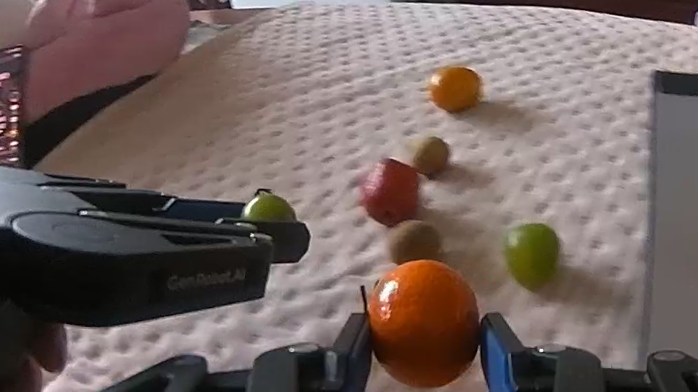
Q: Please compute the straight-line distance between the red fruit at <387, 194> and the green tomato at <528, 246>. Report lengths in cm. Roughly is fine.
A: I'd say 8 centimeters.
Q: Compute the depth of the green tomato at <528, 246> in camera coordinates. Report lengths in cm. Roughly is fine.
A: Around 24 centimeters.
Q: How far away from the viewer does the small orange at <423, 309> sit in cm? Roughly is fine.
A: 14 centimeters or so.
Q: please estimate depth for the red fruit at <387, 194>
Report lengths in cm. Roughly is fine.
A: I'd say 29 centimeters.
